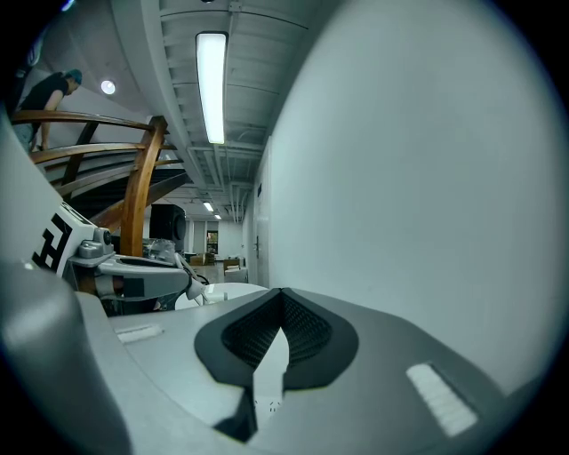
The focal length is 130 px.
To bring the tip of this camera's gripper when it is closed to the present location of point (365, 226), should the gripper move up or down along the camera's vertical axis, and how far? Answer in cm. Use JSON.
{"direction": "up", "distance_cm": 5.1}

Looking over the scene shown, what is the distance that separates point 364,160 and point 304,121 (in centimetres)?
45.7

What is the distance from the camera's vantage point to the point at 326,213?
0.43 meters

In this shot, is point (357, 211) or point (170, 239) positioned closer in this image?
point (357, 211)

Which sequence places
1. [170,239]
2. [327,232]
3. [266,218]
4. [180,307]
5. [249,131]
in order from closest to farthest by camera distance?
[327,232] → [180,307] → [266,218] → [249,131] → [170,239]

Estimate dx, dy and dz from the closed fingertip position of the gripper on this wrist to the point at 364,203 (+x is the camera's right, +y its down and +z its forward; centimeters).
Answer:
(19.7, -10.4, 18.4)

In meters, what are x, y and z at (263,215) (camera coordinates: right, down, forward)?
(-0.210, -0.105, 1.412)

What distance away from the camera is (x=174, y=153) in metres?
1.48

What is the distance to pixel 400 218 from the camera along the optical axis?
0.679 feet

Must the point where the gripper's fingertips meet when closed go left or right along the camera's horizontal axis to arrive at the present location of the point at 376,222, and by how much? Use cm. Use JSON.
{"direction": "right", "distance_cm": 20.7}

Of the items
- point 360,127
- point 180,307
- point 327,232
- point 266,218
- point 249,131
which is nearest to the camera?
point 360,127

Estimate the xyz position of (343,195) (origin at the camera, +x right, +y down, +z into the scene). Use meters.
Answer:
(0.167, -0.082, 0.353)

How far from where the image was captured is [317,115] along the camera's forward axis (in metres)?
0.45

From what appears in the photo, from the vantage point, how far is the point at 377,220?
256mm

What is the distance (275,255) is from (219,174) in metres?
2.12

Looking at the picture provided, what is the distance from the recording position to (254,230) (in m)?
2.05

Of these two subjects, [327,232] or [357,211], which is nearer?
[357,211]

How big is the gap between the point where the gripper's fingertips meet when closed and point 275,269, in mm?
901

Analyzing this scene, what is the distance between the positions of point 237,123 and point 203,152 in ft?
3.00

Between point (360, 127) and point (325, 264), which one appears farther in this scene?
point (325, 264)

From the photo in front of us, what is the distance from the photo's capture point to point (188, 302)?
1.794ft

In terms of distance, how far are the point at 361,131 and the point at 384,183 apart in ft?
0.51

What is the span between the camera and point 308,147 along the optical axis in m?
0.54

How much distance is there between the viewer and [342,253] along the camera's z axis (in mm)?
355

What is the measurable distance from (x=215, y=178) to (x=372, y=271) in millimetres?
2725

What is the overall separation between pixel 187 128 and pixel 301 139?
173.6cm

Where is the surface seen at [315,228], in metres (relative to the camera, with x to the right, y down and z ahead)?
(0.117, 0.013, 0.493)
